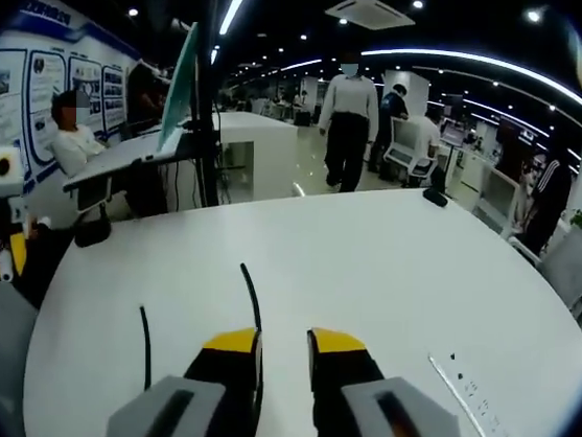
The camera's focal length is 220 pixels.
Which has the larger distance to the camera, the surface at (277, 197) or the surface at (278, 407)? -> The surface at (277, 197)
For this image, determine the depth of the surface at (220, 234). -> About 40 cm
how far between the surface at (220, 234) and the surface at (395, 109) -> About 307 cm
Tell me the distance from the viewpoint to the surface at (419, 87). -> About 428 cm
Estimate the camera's range to the surface at (402, 336). -> About 23 cm
Give the depth of the surface at (395, 109) relative to the camera. -> About 253 cm
I'd like the distance from the camera to the surface at (264, 70). -> About 494 cm
